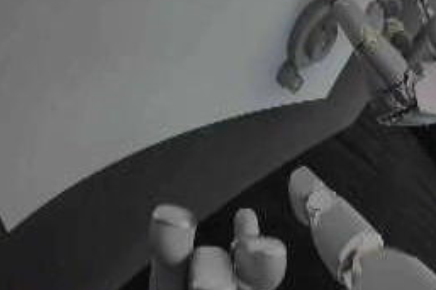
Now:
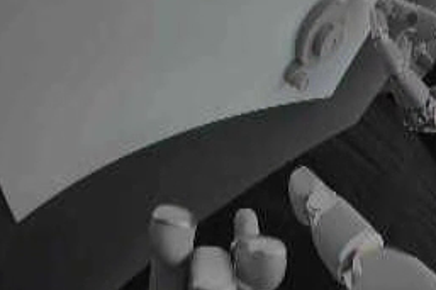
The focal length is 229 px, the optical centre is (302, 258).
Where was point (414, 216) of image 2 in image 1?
[412, 216]
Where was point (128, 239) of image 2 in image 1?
[123, 240]
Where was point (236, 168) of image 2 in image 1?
[231, 169]
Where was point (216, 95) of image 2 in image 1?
[209, 97]
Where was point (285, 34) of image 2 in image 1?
[278, 36]
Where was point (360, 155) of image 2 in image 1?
[358, 156]
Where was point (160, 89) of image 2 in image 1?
[153, 91]
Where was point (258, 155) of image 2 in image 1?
[253, 156]
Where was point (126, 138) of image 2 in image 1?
[120, 140]
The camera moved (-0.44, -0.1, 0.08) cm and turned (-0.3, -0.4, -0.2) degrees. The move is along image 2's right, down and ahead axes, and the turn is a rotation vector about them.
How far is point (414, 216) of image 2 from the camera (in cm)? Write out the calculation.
Match in image 1: (412, 216)
Lens distortion: too large to triangulate
Depth ≈ 167.8 cm
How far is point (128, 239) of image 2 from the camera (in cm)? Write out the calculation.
Match in image 1: (123, 240)
Lens distortion: too large to triangulate
Depth ≈ 17.5 cm
